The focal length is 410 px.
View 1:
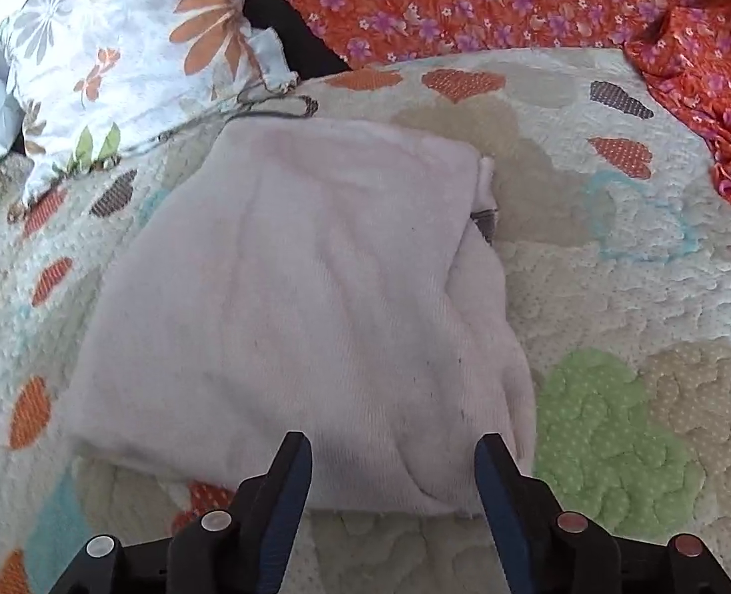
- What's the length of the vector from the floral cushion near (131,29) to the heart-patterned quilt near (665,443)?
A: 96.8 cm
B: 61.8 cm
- B
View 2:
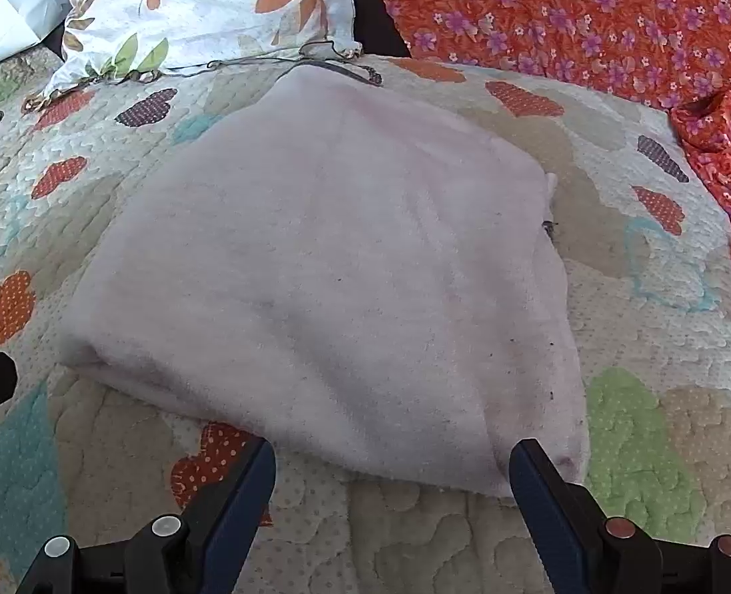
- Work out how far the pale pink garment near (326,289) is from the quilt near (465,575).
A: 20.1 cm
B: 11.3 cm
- B
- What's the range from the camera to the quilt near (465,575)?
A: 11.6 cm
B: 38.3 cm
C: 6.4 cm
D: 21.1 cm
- A
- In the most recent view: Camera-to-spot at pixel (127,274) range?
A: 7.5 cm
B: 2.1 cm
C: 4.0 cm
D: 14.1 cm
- D
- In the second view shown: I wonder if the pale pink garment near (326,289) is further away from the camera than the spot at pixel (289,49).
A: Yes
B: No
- B
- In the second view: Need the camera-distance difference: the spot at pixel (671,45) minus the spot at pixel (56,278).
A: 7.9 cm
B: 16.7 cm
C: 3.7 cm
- B
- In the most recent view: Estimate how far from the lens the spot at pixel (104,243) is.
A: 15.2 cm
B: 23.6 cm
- A
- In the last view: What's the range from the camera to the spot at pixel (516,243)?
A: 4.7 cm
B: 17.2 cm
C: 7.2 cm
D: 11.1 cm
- B
